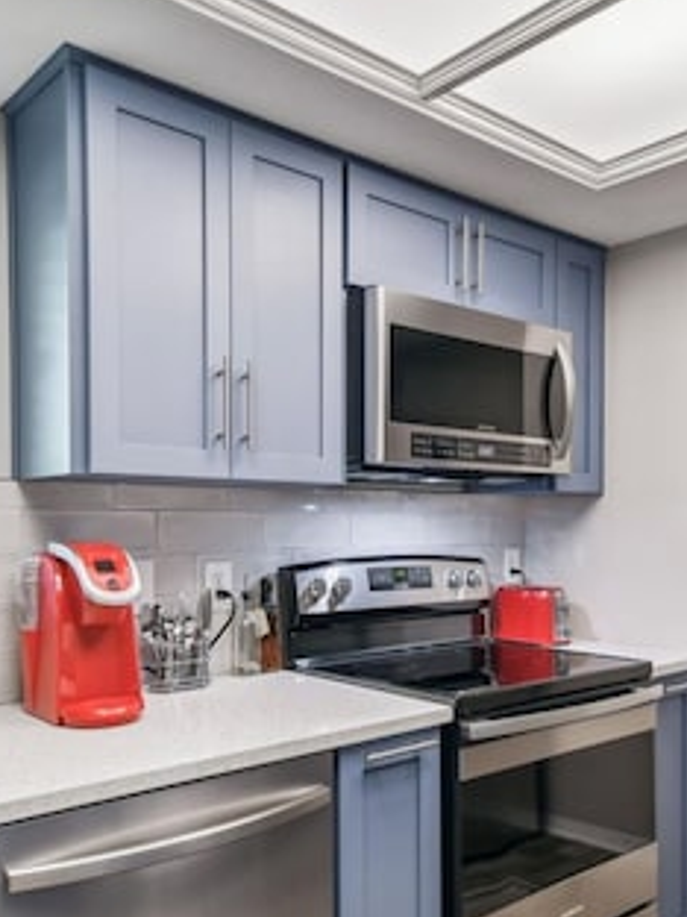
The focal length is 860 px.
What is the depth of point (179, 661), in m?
1.98
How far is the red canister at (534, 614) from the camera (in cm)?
272.0
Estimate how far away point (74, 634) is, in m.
1.68
